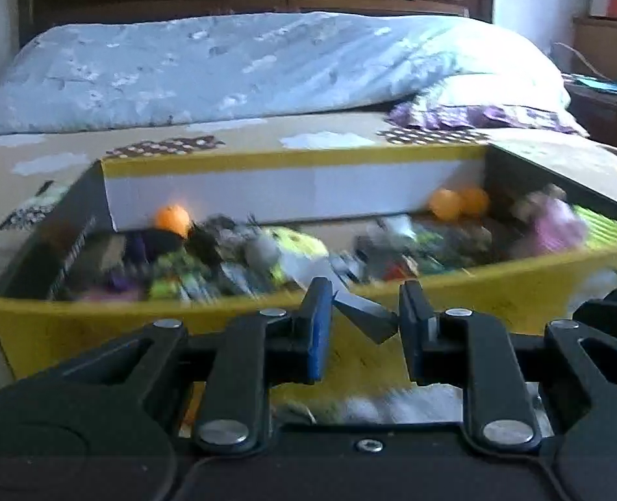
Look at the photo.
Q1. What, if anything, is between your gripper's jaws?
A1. A flat grey-white piece

Q2. How much distance separates the camera from pixel [498, 375]? I need it in m. Just the number.
A2. 0.078

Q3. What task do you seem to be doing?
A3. Picking up or sorting small items

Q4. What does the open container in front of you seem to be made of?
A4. It seems to be made of cardboard.

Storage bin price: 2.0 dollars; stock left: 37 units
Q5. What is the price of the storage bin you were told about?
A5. 2.0 dollars

Q6. Guess how far pixel [45, 267] is from the lens. I need it in m. Just the number.
A6. 0.341

Q7. What distance is there between pixel [533, 69] and the blue quilt at [254, 65]? I need it in m. Just the number.
A7. 0.863

Q8. In this picture, how far from the camera is the blue quilt at [254, 65]? I need it in m. Just the number.
A8. 1.355

